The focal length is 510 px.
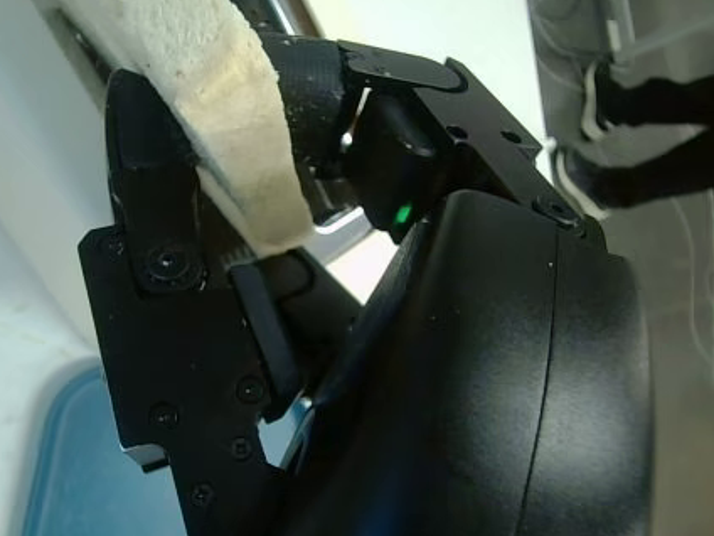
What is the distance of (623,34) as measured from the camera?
2.036 m

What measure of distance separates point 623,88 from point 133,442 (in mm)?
2175

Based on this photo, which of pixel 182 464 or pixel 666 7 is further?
pixel 666 7

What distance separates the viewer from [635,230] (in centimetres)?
200.2

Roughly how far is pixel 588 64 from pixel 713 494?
168.9 centimetres

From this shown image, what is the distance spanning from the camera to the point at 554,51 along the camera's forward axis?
1884 millimetres

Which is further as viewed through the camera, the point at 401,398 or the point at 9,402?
the point at 9,402

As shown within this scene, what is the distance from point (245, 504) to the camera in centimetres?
6.6

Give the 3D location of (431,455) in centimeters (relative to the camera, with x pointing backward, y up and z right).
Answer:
(-5.5, -2.1, 0.8)

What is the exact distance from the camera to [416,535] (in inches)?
2.04

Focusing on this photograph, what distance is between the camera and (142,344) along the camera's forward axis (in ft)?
0.236

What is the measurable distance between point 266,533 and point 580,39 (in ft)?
7.303

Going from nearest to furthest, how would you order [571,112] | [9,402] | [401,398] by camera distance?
[401,398]
[9,402]
[571,112]

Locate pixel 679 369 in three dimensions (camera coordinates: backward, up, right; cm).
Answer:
(-203.7, -39.0, 120.7)

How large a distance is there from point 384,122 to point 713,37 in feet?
10.017

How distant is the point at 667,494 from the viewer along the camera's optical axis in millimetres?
1897

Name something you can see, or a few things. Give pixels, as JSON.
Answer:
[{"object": "bread slice", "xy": [152, 31]}]

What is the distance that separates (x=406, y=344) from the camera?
0.064 meters
